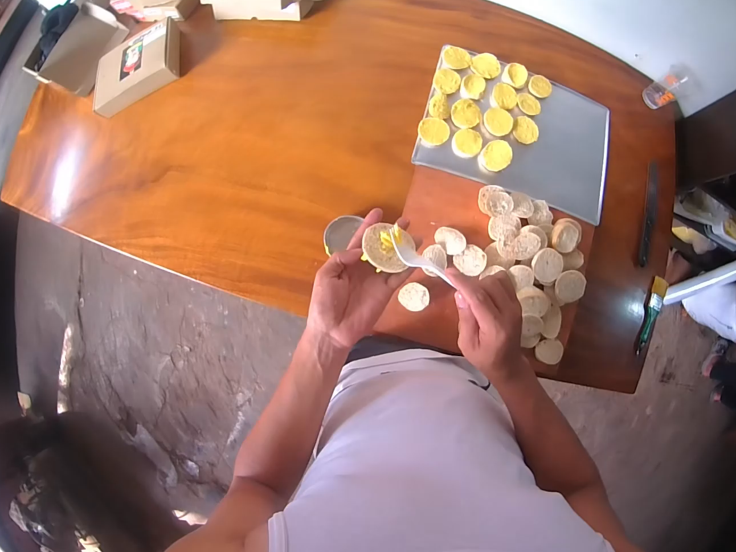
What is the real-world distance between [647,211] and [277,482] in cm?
95.4

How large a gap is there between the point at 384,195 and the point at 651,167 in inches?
27.94

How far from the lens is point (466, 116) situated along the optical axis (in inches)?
26.86

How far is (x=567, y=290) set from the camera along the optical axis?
24.13 inches

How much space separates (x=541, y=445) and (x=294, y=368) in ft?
1.052

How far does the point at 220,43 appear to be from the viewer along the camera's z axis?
718 mm

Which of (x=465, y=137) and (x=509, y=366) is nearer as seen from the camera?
(x=509, y=366)

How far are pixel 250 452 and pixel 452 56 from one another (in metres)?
0.846

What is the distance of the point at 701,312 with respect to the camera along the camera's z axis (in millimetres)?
1182

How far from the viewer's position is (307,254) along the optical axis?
70.8cm

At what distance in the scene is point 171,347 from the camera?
154.6 centimetres

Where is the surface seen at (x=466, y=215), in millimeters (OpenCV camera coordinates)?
(196, -121, 673)

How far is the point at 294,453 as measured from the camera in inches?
14.74

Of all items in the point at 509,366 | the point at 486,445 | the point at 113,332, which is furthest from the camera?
the point at 113,332

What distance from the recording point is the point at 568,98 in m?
0.676

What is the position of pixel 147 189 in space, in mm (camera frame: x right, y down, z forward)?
(-549, -211, 725)

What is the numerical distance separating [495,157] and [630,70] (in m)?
0.618

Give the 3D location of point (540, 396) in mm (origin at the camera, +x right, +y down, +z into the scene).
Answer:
(212, 152, 381)

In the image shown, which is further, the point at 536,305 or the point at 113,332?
the point at 113,332

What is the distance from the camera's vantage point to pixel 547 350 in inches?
25.75

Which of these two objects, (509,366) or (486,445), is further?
(509,366)

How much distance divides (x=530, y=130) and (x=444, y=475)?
2.328ft

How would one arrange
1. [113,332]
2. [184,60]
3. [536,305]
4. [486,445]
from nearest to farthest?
1. [486,445]
2. [536,305]
3. [184,60]
4. [113,332]
